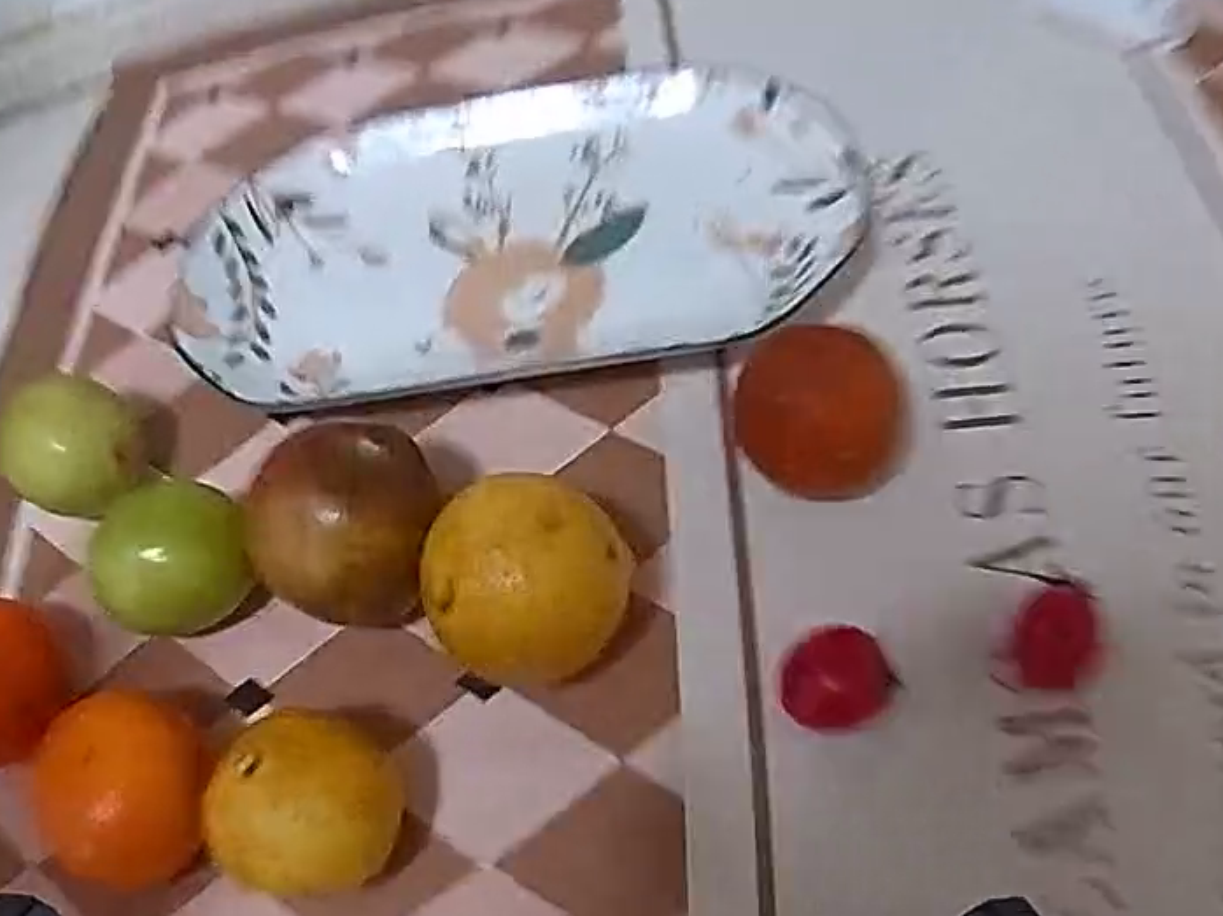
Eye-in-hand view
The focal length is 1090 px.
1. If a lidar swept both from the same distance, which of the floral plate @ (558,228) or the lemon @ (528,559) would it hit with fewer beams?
the lemon
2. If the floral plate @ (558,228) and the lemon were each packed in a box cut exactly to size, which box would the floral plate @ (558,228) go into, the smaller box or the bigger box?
the bigger box
